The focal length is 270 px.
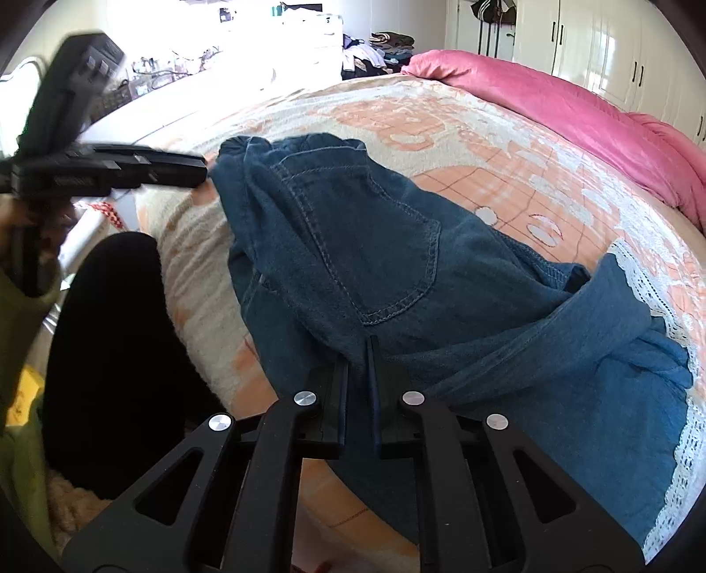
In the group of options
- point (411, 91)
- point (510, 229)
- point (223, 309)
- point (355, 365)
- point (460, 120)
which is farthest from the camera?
point (411, 91)

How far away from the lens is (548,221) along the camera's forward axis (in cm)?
23.3

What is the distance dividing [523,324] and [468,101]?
66.0 centimetres

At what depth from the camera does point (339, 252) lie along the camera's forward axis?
15.4cm

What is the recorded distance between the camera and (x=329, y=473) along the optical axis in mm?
115

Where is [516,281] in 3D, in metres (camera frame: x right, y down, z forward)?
(0.094, 0.000, 0.136)

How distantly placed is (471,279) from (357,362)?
78mm

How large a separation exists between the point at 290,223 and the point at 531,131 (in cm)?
62.1

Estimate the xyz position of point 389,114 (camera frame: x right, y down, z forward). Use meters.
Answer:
(0.065, -0.296, 0.415)

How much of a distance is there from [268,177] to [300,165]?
2.5 cm

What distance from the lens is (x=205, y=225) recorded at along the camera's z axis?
22.6 centimetres

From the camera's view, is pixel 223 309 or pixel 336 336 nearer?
pixel 336 336

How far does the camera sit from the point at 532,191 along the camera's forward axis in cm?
26.9

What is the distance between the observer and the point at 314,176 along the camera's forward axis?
0.556 feet

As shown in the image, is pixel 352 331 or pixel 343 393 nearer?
pixel 343 393

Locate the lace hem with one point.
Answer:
(652, 300)

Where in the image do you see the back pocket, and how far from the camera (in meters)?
[362,246], 0.159 meters

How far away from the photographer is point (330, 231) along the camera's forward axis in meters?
0.16

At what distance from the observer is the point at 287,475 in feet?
0.15
